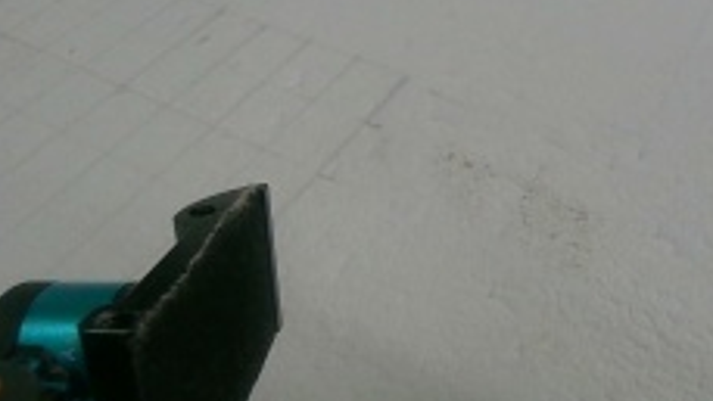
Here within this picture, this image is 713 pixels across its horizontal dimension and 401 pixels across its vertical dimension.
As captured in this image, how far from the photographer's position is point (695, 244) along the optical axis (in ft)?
0.53

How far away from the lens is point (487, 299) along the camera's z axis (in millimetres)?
160

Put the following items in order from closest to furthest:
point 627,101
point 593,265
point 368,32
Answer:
point 593,265 → point 627,101 → point 368,32

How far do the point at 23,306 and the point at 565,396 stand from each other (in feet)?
0.35

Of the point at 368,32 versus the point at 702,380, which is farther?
the point at 368,32

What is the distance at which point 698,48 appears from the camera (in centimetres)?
21.1

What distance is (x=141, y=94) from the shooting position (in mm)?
224

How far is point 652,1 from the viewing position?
0.754 ft

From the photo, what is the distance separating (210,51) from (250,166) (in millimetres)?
59

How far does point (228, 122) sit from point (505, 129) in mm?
83

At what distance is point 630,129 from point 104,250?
14.9 centimetres

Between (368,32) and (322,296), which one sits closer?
(322,296)

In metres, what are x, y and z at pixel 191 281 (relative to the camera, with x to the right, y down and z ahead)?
(-0.018, 0.009, 0.079)

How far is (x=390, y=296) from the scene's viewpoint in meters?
0.16

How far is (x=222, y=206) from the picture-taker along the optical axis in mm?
93

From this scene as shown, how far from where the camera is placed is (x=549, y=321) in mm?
154

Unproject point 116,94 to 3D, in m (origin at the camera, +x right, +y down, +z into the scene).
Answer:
(-0.075, -0.033, 0.226)

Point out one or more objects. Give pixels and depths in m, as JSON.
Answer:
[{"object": "bare white mat", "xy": [540, 107], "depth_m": 0.201}]
